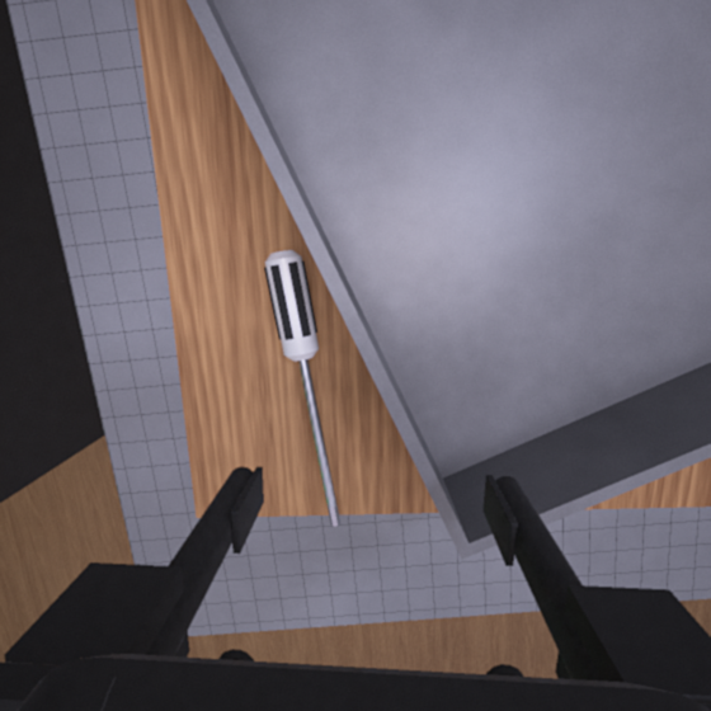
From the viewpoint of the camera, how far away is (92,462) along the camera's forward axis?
0.853 meters

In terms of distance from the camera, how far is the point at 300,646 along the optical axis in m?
0.938

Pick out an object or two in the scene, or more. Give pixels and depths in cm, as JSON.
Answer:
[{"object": "screwdriver", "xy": [300, 344], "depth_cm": 17.3}]

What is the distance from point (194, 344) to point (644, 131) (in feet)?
0.682

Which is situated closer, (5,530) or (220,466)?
(220,466)

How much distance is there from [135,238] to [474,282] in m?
0.148

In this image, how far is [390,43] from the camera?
16.2cm

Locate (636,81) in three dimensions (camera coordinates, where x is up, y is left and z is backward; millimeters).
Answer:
(107, -110, -164)

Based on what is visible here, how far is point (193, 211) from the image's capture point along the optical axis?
0.584 feet

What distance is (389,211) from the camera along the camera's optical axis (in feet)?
0.572

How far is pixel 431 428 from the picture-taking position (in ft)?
0.634

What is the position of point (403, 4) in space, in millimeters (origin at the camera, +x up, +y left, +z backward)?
(134, -18, -159)

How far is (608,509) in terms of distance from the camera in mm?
205

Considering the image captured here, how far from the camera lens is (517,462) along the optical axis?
0.183m

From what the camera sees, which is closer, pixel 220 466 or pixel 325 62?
pixel 325 62

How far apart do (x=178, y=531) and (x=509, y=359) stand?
181 millimetres

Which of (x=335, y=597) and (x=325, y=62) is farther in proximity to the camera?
(x=335, y=597)

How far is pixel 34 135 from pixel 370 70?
0.545 meters
